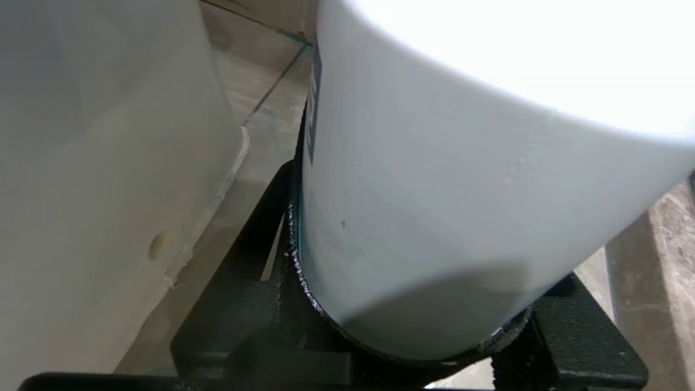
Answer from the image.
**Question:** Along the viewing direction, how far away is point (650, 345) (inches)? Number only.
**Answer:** 9.6

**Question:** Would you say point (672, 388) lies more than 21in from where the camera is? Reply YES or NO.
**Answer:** NO.

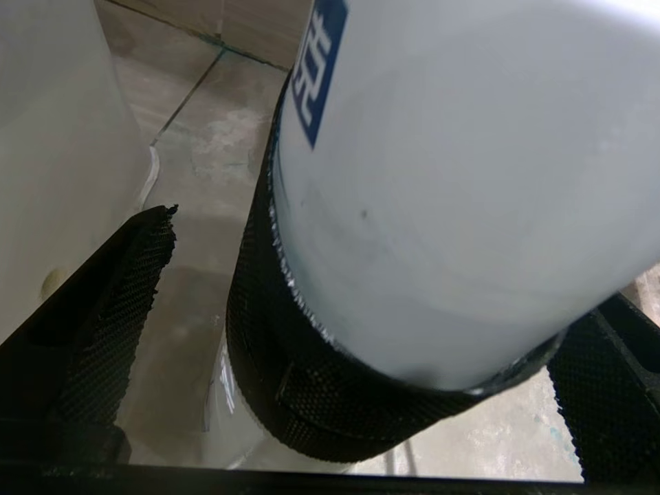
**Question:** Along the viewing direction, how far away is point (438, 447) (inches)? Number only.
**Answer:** 8.3

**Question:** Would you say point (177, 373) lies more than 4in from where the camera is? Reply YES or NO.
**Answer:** YES.

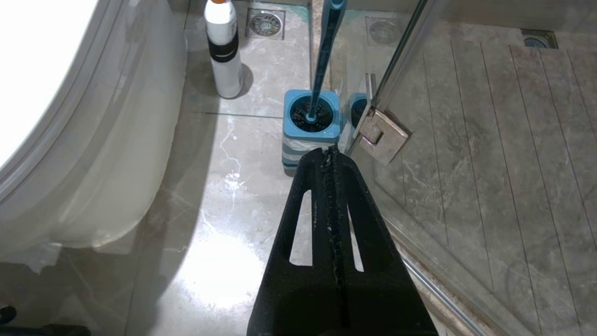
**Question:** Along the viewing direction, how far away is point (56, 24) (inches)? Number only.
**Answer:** 13.4

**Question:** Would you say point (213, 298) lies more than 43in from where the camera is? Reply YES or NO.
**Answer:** NO.

